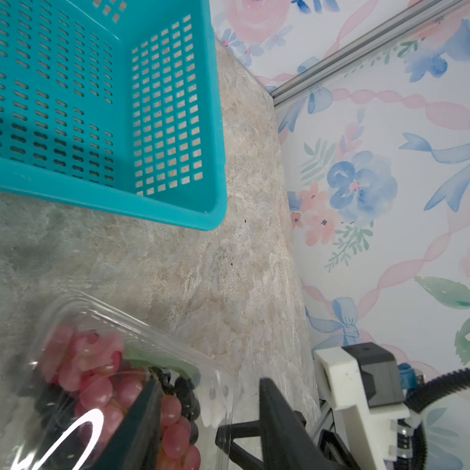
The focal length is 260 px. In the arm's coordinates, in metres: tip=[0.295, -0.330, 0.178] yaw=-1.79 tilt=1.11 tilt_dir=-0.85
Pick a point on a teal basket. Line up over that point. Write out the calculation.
Teal basket: at (56, 100)
Where the gripper would land: (42, 364)
Offset right in the image ≈ -0.031 m, after correcting for the viewing angle (in raw pixels, the point is right of the landing spot)
Offset up in the image ≈ 0.203 m
Image right, in the arm's axes = (cos(yaw), sin(yaw)) = (cos(-1.79), sin(-1.79)) = (-0.217, -0.976)
Image up, in the arm's axes = (-sin(yaw), cos(yaw)) = (0.976, -0.217)
Move = offset right × image right + offset up × image up = -0.031 × (-0.217, -0.976) + 0.203 × (0.976, -0.217) = (0.205, -0.014) m
Goal = tip + move = (0.295, -0.330) + (0.205, -0.014) = (0.500, -0.344) m
Distance to move = √(0.205² + (-0.014)²) = 0.205 m
Lined up to begin with (within 0.02 m)? 0.205 ≥ 0.02, so no
